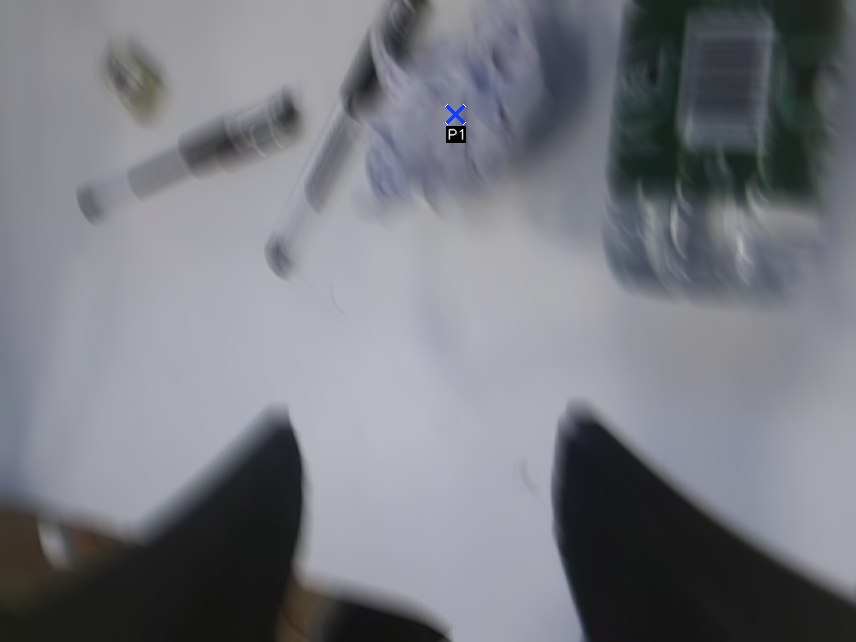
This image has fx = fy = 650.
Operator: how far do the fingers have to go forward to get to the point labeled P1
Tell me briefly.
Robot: 0.122 m from the fingertips.
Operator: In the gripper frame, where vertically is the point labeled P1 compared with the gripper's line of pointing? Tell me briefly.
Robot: 0.038 m up in the tool frame.
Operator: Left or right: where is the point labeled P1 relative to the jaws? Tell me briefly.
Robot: Right for the point labeled P1.
